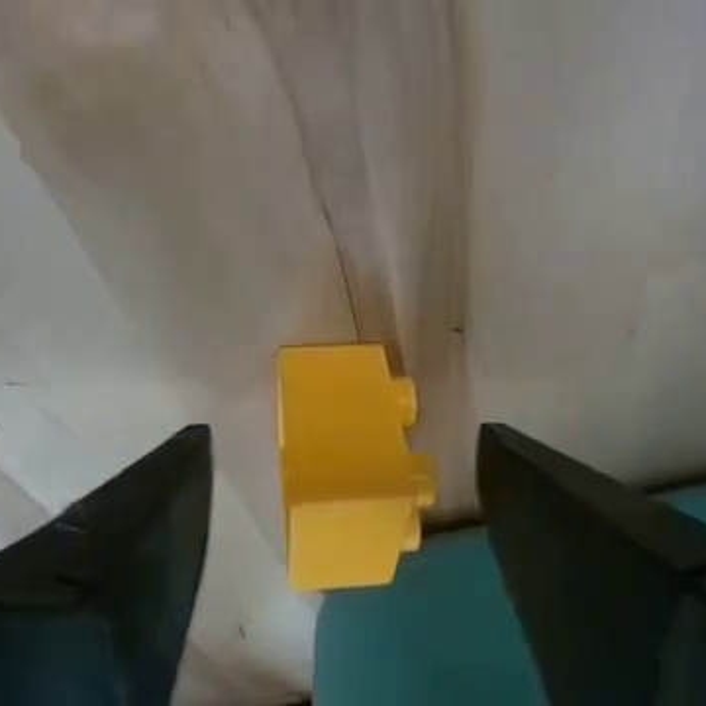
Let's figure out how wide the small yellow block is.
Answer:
2.3 centimetres
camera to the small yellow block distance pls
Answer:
9.9 centimetres
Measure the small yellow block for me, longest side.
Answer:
4.3 centimetres
